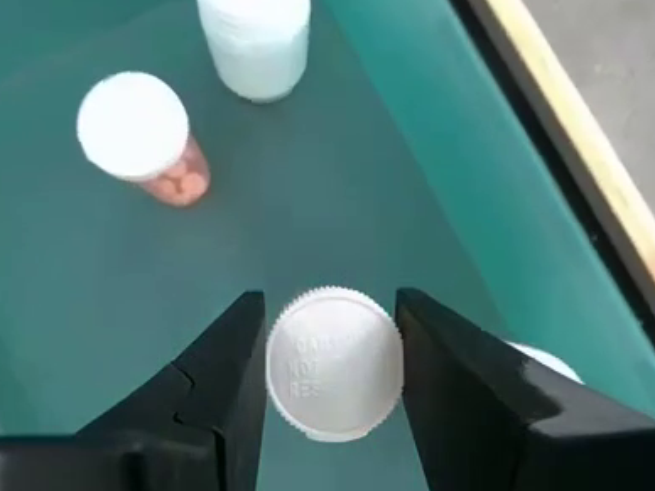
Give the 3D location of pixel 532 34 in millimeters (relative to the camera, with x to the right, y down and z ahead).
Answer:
(79, -81, 212)

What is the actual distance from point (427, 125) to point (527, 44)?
0.211 ft

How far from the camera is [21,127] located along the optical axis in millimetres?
194

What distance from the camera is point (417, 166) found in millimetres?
200

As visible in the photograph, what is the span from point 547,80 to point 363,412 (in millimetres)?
164

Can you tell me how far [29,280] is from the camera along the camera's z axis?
7.45 inches

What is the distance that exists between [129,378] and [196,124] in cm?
9.5

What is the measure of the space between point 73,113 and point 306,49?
90 millimetres

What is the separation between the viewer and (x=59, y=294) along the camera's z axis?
190 millimetres

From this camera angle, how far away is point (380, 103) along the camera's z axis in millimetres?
201

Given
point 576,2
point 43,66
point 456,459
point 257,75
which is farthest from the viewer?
point 576,2

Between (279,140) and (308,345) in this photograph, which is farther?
(279,140)

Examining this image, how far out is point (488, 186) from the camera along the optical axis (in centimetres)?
16.3

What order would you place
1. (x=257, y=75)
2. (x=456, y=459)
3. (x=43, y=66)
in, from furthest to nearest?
1. (x=43, y=66)
2. (x=257, y=75)
3. (x=456, y=459)

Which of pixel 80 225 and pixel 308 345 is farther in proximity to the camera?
pixel 80 225

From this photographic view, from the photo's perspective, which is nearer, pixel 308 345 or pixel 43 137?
pixel 308 345

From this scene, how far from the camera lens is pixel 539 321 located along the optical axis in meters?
0.17

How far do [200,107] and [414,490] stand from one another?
0.16 m

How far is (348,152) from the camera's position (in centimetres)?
20.1

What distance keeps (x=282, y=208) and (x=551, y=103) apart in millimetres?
99

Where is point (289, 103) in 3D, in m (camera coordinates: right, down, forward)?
(-0.014, -0.053, 0.201)

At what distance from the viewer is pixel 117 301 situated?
19.2cm

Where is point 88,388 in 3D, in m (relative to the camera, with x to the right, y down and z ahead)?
(-0.084, 0.050, 0.188)
